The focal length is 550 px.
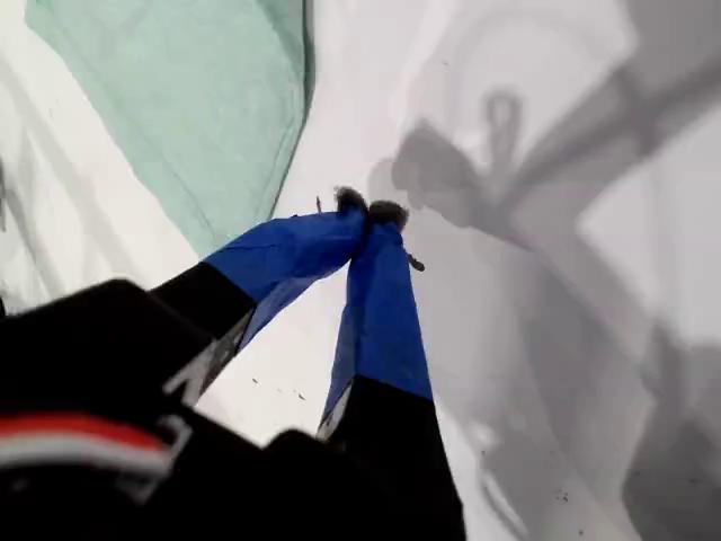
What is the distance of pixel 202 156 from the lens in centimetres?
24.0

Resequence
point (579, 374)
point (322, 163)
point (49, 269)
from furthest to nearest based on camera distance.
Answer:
point (49, 269)
point (322, 163)
point (579, 374)

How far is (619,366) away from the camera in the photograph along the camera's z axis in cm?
14.6

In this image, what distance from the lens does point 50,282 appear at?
0.442 meters

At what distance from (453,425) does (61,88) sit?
0.979 feet

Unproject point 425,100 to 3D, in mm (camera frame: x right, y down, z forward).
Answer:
(20, -50, 163)

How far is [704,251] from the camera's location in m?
0.126

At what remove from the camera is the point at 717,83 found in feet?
0.380

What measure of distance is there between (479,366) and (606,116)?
0.273 ft

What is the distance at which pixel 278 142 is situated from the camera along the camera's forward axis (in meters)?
0.203

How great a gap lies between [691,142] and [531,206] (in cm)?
4.0

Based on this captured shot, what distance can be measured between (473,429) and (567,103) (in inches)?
4.22

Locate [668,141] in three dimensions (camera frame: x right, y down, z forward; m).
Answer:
(0.070, -0.029, 0.125)

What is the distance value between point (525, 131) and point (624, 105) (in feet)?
0.080

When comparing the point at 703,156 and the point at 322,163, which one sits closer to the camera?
the point at 703,156

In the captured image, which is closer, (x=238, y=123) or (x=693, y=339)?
(x=693, y=339)

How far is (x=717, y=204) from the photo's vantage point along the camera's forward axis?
0.122 m

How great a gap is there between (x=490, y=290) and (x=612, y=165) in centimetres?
5.0

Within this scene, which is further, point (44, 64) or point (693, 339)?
point (44, 64)

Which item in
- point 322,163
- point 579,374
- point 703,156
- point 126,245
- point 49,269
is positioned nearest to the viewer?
point 703,156

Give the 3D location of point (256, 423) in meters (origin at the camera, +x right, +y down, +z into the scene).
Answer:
(-0.051, 0.078, 0.282)

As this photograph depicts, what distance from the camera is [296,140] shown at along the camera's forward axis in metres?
0.200

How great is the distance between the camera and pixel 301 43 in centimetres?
18.0
